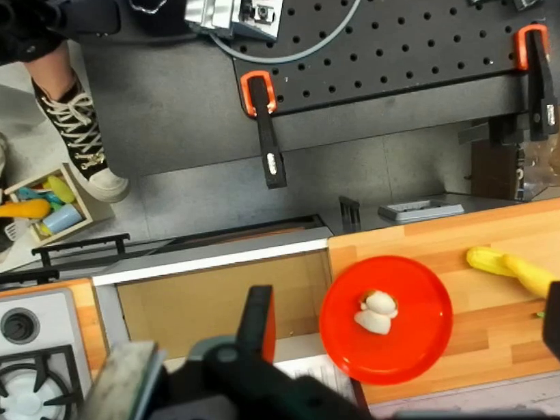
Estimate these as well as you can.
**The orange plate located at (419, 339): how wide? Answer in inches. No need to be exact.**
Around 7 in, I'd say.

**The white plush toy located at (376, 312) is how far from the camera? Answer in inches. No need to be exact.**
The camera is 27 in from the white plush toy located at (376, 312).

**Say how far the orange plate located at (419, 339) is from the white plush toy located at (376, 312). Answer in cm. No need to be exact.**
About 8 cm apart.

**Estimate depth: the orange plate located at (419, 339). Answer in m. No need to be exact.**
Roughly 0.71 m.

